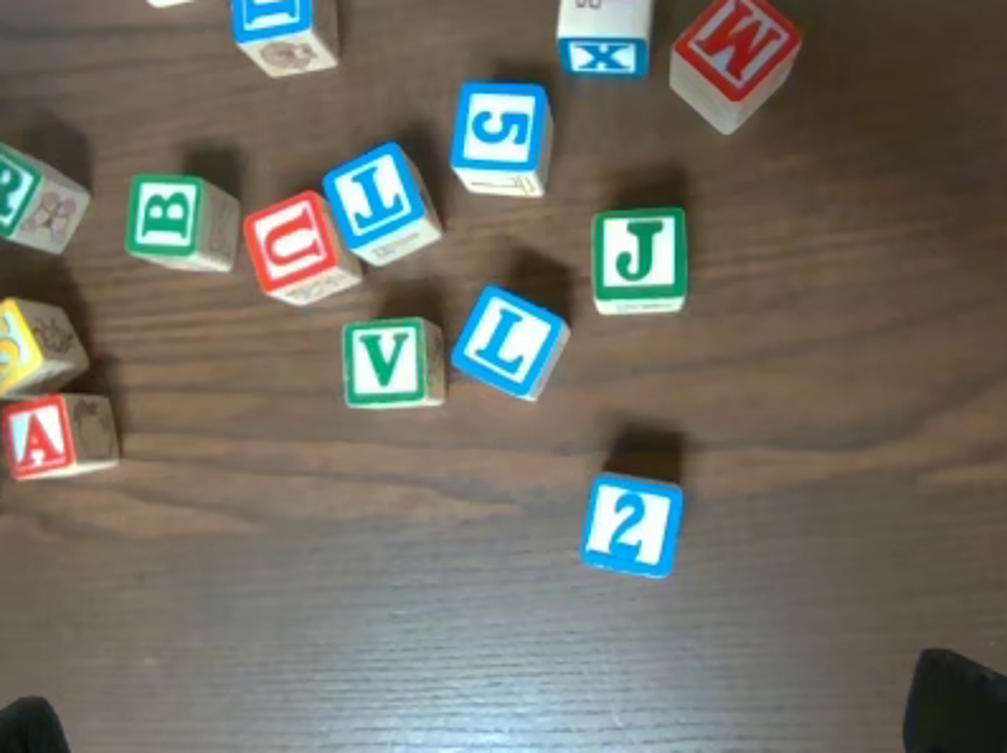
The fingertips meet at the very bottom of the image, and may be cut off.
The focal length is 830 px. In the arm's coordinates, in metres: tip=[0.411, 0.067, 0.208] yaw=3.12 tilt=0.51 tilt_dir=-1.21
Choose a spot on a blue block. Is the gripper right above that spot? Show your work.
Blue block: pixel (635, 508)
Spot straight below the gripper: (583, 562)
Offset right in the picture ≈ 0.019 m
Offset up in the picture ≈ 0.021 m
Picture right, in the arm's axes = (cos(yaw), sin(yaw)) = (cos(3.12), sin(3.12)) = (-1.000, 0.022)
Picture up, in the arm's axes = (-sin(yaw), cos(yaw)) = (-0.022, -1.000)
Move = offset right × picture right + offset up × picture up = 0.019 × (-1.000, 0.022) + 0.021 × (-0.022, -1.000) = (-0.019, -0.021) m
New position = tip + move = (0.411, 0.067) + (-0.019, -0.021) = (0.392, 0.046) m
Distance to move = √((-0.019)² + (-0.021)²) = 0.028 m
Lined up (within 0.02 m)? 0.028 ≥ 0.02, so no
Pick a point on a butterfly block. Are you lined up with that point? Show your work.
Butterfly block: pixel (26, 199)
Spot straight below the gripper: (583, 562)
Offset right in the picture ≈ -0.213 m
Offset up in the picture ≈ 0.139 m
Picture right, in the arm's axes = (cos(yaw), sin(yaw)) = (cos(3.12), sin(3.12)) = (-1.000, 0.022)
Picture up, in the arm's axes = (-sin(yaw), cos(yaw)) = (-0.022, -1.000)
Move = offset right × picture right + offset up × picture up = -0.213 × (-1.000, 0.022) + 0.139 × (-0.022, -1.000) = (0.210, -0.144) m
New position = tip + move = (0.411, 0.067) + (0.210, -0.144) = (0.621, -0.077) m
Distance to move = √(0.210² + (-0.144)²) = 0.255 m
Lined up (within 0.02 m)? 0.255 ≥ 0.02, so no
